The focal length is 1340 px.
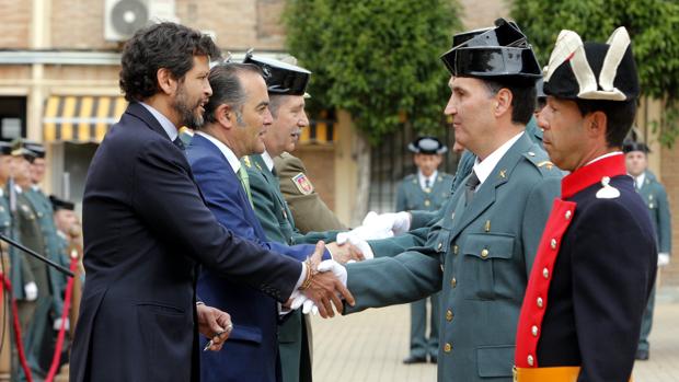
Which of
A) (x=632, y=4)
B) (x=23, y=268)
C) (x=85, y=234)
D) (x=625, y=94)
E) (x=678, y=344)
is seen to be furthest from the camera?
(x=632, y=4)

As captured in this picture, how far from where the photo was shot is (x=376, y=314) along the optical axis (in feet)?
60.0

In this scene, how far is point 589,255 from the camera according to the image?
3547mm

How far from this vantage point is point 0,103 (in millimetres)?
21781

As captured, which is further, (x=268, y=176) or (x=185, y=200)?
(x=268, y=176)

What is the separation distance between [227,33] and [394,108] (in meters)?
3.19

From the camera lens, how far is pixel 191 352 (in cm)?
445

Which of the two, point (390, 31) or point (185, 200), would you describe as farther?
point (390, 31)

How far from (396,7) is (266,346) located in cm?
1405

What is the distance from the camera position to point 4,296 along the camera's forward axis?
938 centimetres

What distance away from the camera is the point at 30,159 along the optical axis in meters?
12.9

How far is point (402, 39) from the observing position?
61.3 ft

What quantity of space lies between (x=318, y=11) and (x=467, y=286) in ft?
49.5

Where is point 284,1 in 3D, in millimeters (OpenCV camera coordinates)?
(-854, -2925, 20688)

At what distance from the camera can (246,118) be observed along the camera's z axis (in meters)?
5.20

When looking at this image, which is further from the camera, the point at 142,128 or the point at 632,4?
the point at 632,4

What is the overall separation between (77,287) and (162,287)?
8333 millimetres

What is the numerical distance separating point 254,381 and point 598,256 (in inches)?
71.9

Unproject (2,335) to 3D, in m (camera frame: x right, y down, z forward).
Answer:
(-2.17, 0.93, 8.65)

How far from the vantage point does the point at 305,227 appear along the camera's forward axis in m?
6.53

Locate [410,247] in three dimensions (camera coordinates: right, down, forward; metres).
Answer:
(0.29, 0.24, 5.53)

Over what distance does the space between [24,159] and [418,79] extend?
7.67m

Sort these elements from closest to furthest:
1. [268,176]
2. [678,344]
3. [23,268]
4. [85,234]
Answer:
1. [85,234]
2. [268,176]
3. [23,268]
4. [678,344]
